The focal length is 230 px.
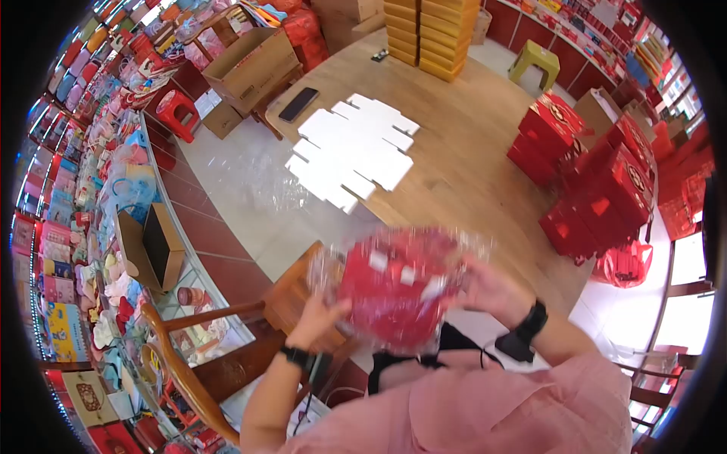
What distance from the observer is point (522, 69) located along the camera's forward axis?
124.3cm

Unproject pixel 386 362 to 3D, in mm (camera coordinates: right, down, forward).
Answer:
(51, 334, 517)

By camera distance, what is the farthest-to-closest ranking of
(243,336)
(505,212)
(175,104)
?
1. (175,104)
2. (243,336)
3. (505,212)

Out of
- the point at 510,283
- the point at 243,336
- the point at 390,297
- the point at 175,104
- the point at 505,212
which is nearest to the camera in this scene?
the point at 510,283

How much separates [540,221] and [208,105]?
2210 millimetres

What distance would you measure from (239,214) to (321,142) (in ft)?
3.467

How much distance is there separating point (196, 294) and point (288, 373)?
2.385ft

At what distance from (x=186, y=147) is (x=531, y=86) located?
126.44 inches

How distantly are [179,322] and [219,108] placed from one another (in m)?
1.809

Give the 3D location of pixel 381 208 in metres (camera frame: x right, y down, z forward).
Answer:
(0.040, -0.056, 0.602)

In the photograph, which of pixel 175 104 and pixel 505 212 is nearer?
pixel 505 212

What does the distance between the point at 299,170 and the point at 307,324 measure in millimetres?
441

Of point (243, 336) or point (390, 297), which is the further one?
point (243, 336)

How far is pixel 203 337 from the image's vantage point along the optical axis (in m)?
0.754

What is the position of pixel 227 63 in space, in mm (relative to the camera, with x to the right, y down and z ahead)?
(-760, -911, 853)

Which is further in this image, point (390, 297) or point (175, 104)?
point (175, 104)

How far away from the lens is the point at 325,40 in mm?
1410

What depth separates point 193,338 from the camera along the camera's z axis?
0.754m

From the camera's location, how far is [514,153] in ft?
1.882

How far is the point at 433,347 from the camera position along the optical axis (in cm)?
44.6

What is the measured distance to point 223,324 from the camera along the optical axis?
2.489ft

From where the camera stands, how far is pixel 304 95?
0.723 meters

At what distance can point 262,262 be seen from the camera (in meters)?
1.382
